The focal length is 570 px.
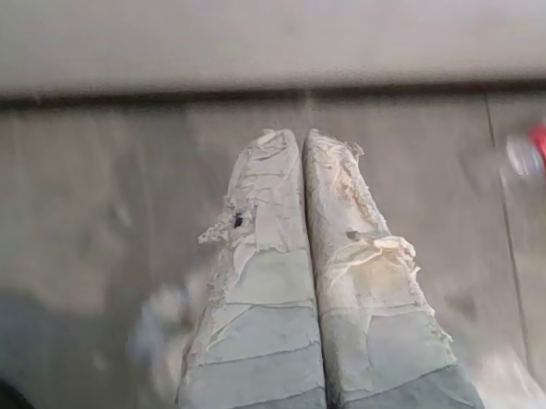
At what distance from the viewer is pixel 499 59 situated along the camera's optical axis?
2.239 ft

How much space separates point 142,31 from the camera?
583 millimetres

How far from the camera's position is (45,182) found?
0.704m

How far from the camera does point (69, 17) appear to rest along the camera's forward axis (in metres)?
0.552

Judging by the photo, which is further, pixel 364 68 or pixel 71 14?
pixel 364 68

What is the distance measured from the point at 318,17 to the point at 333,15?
0.052 ft

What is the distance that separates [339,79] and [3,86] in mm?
421

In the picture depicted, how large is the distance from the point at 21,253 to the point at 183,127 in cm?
25.4

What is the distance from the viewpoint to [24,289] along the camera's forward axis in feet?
2.181

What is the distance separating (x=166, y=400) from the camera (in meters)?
0.637

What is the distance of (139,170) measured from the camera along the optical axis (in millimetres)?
712

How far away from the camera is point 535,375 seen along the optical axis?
654mm

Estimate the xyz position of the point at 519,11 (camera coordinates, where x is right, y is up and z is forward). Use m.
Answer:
(0.255, 0.201, 0.588)

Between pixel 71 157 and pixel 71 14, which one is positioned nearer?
pixel 71 14

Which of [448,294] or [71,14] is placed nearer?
[71,14]

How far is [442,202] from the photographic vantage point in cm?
71.0

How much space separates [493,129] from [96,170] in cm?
51.4

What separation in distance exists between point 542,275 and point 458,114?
0.226m

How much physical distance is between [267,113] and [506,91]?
31.4 centimetres

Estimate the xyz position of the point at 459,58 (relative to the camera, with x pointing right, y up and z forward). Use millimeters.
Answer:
(220, 174, 672)

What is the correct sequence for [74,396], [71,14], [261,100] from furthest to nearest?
[261,100], [74,396], [71,14]

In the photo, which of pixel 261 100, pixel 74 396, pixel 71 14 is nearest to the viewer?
pixel 71 14

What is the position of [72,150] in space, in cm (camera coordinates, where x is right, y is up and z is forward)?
(-26.1, 7.0, 71.7)
